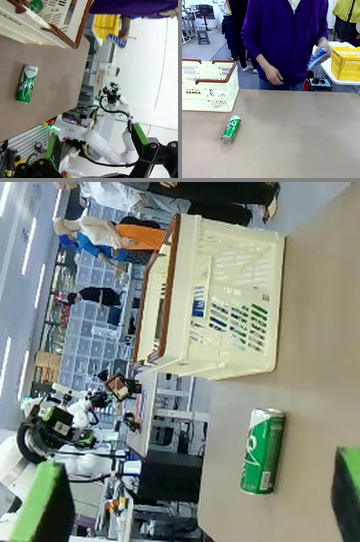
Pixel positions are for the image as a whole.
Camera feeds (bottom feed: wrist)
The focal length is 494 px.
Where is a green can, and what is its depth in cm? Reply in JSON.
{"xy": [263, 449], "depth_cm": 73.5}
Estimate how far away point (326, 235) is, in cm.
71.4
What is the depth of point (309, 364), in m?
0.704
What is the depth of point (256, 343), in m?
0.833
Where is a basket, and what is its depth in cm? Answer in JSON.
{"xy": [219, 299], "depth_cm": 83.0}
